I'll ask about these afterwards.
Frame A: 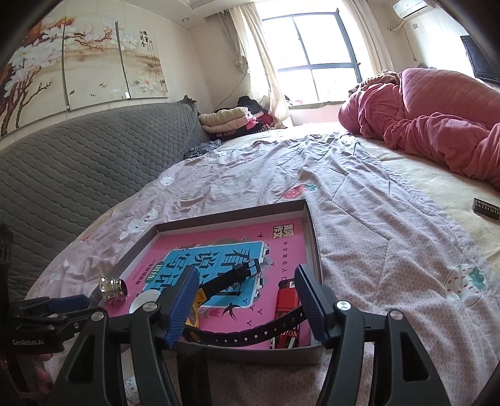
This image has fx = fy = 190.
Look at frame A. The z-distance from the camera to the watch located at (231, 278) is 0.20 m.
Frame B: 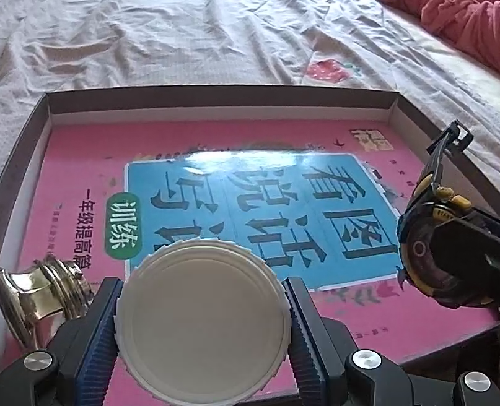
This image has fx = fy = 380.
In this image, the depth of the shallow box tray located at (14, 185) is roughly 0.19 m.
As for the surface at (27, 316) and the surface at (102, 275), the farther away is the surface at (102, 275).
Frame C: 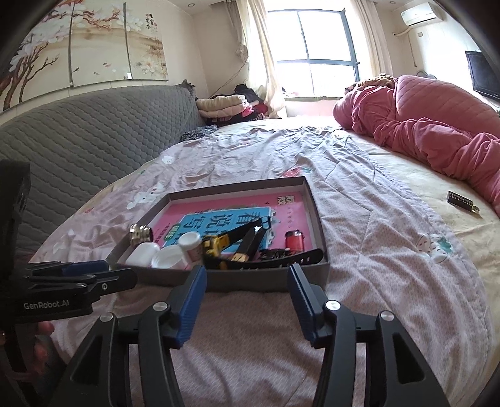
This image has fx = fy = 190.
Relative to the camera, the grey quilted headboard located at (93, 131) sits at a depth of 0.65 m.
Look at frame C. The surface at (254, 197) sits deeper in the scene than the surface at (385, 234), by 0.16 m.
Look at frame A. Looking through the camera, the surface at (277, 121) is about 2.30 m away.
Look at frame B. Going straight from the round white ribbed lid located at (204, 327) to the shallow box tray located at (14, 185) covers 0.15 m.
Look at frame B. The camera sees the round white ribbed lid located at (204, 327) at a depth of 0.10 m.
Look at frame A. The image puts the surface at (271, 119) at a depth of 2.27 m.
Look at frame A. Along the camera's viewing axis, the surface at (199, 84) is 2.23 m out.
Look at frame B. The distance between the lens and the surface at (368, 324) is 0.17 m.
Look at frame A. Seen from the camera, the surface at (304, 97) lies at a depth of 2.79 m.
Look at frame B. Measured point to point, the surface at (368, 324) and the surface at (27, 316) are 0.15 m apart.
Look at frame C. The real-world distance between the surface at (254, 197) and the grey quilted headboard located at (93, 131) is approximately 0.92 m.
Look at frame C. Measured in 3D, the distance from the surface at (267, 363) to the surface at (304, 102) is 3.04 m.
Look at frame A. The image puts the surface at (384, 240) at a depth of 0.20 m.
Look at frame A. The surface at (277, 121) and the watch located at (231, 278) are 2.53 m apart.
